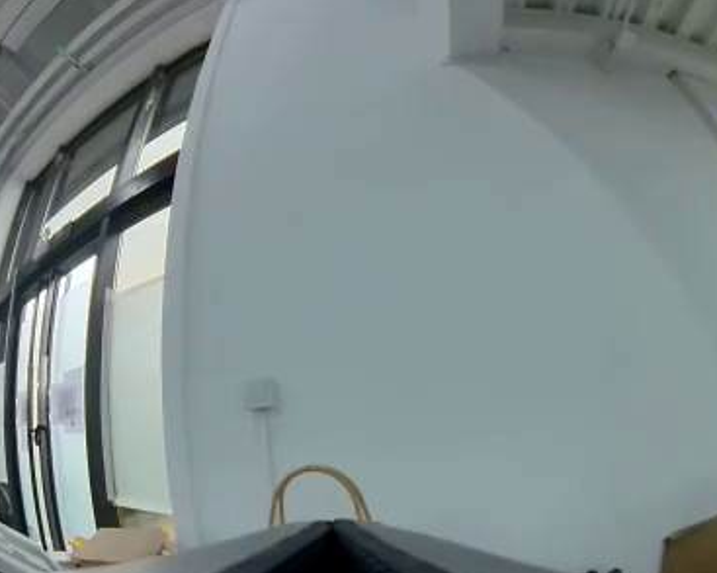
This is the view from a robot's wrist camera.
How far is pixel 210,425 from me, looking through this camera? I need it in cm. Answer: 73.4cm.
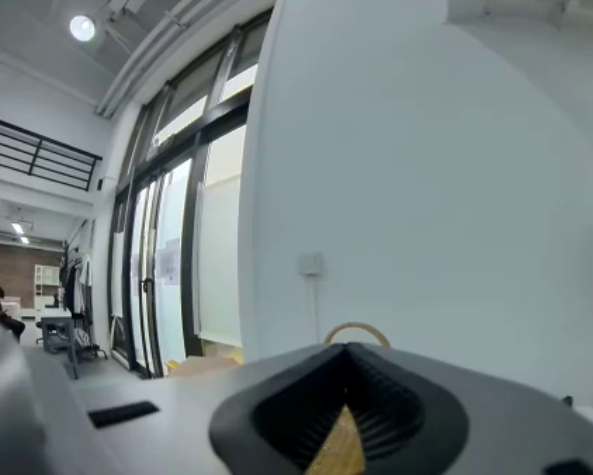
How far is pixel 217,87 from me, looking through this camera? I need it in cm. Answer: 199.4cm.
